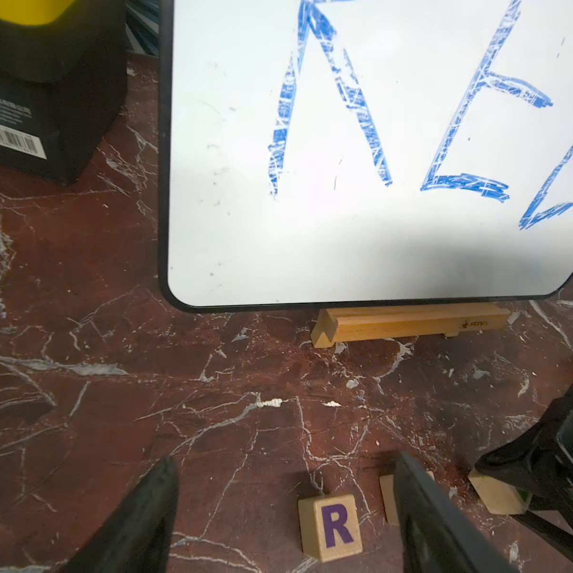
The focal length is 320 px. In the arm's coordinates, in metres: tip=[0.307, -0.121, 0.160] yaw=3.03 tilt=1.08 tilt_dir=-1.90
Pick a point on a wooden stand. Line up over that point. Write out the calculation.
Wooden stand: pixel (407, 322)
Going straight down, the gripper lands at: (203, 488)
Offset right in the image ≈ 0.138 m
Offset up in the image ≈ 0.106 m
Image right, in the arm's axes = (cos(yaw), sin(yaw)) = (cos(3.03), sin(3.03)) = (-0.994, 0.111)
Image up, in the arm's axes = (-sin(yaw), cos(yaw)) = (-0.111, -0.994)
Move = offset right * image right + offset up * image up = 0.138 * (-0.994, 0.111) + 0.106 * (-0.111, -0.994) = (-0.149, -0.090) m
Goal = tip + move = (0.307, -0.121) + (-0.149, -0.090) = (0.158, -0.211) m
Length of the move = sqrt((-0.149)^2 + (-0.090)^2) = 0.174 m
Lined up before moving (within 0.02 m)? 0.174 >= 0.02, so no
